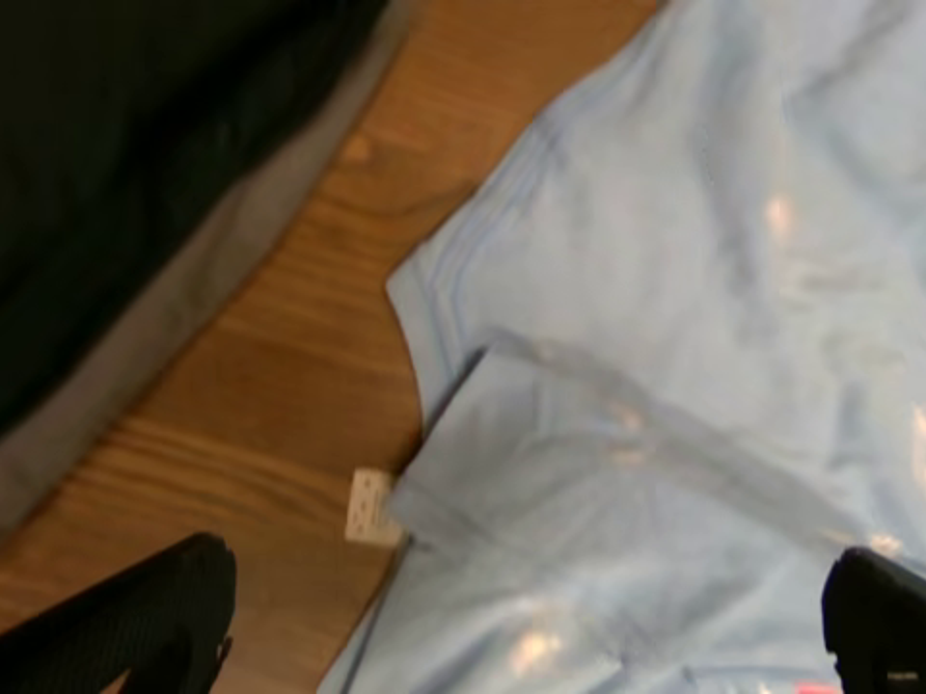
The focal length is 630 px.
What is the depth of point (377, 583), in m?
0.23
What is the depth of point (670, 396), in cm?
24.7
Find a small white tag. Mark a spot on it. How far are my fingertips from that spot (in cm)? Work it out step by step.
Where the fingertips would meet: pixel (529, 570), depth ≈ 9.5 cm
Small white tag: pixel (373, 506), depth ≈ 23.1 cm
Ahead = object depth - fingertip depth = 23.1 - 9.5 = 13.6 cm
Right of the fingertips ≈ -5.9 cm
Down from the fingertips ≈ 2.4 cm
Distance = √(ahead² + right² + down²) = √(13.6² + (-5.9)² + 2.4²) = 15.0 cm
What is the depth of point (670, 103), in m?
0.24
